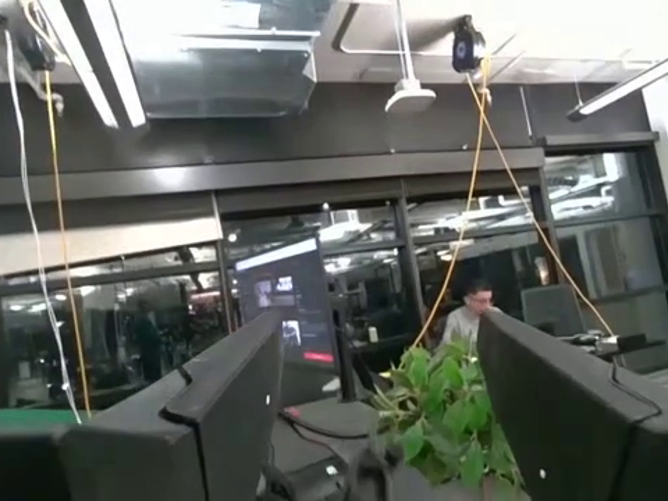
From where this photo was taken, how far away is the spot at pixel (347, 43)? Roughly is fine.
about 3.3 metres
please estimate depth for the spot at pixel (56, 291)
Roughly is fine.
about 3.3 metres
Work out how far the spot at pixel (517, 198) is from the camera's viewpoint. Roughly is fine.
about 4.1 metres
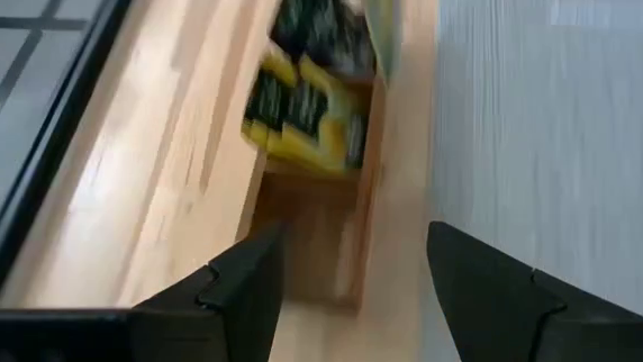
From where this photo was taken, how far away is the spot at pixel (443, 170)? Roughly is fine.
about 0.3 metres
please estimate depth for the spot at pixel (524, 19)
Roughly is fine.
about 0.3 metres
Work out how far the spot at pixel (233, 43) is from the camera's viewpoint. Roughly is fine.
about 0.4 metres
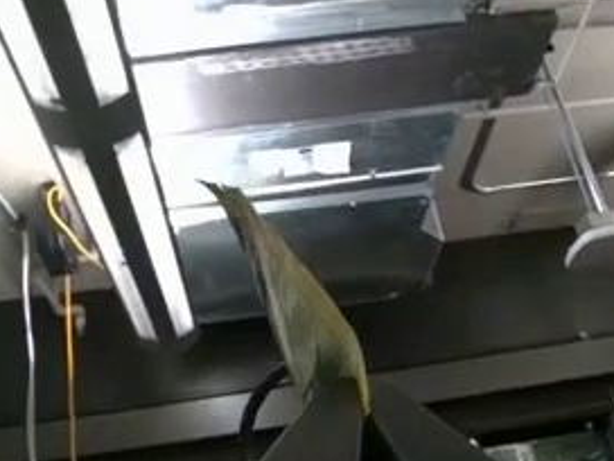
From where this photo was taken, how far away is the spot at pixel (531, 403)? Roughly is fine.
about 3.4 metres
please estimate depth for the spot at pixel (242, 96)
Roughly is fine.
about 2.2 metres
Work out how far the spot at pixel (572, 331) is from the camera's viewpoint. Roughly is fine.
about 3.5 metres
